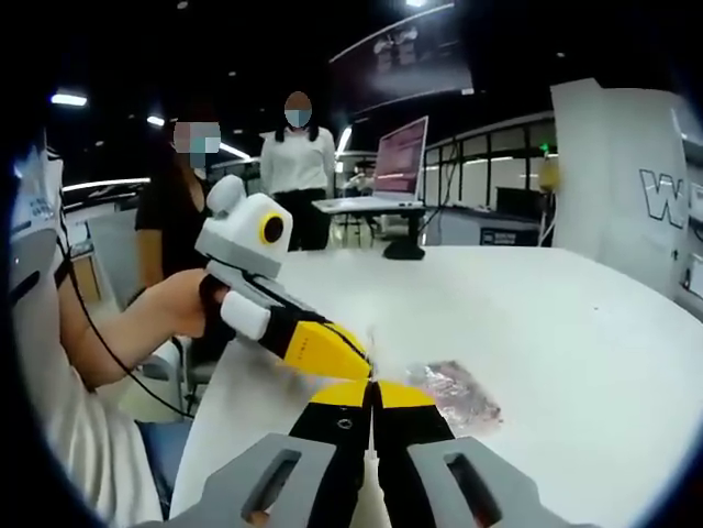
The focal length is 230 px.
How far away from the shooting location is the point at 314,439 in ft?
0.18

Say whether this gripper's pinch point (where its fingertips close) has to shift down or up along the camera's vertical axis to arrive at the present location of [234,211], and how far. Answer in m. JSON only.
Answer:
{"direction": "up", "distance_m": 0.105}

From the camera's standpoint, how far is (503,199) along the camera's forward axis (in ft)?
10.16

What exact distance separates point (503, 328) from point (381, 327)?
16.4 cm

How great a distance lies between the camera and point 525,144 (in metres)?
2.69

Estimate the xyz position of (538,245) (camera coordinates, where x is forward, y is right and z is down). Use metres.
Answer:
(2.141, 2.034, -0.324)

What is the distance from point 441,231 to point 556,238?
1441mm

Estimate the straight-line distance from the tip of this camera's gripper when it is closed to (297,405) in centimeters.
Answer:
9.1

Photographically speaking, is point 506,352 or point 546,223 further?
point 546,223

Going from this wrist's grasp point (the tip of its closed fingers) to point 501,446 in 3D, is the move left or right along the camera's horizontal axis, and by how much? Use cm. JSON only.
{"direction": "right", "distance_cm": 8.8}

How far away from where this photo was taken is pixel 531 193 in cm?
241.7

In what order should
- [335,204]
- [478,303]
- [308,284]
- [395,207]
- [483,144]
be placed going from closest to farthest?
1. [478,303]
2. [308,284]
3. [395,207]
4. [335,204]
5. [483,144]

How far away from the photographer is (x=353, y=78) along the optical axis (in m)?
0.62

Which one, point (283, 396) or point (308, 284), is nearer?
point (283, 396)

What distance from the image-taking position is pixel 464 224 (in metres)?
2.20

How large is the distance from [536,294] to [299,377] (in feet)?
1.40

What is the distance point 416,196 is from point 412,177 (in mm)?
60

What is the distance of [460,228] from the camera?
2268 mm

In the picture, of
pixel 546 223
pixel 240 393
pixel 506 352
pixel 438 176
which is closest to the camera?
pixel 240 393

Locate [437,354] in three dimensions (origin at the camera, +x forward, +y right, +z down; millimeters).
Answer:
(223, 76, 85)

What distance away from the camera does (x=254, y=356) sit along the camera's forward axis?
0.21 m

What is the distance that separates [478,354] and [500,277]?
0.29 metres

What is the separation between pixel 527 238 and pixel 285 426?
109.30 inches

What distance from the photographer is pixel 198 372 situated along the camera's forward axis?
46.3 cm

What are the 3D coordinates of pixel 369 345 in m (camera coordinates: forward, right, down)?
(0.241, 0.005, 0.078)

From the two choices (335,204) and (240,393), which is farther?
(335,204)

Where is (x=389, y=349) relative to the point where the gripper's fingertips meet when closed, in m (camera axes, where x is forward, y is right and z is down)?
(0.107, 0.014, 0.024)
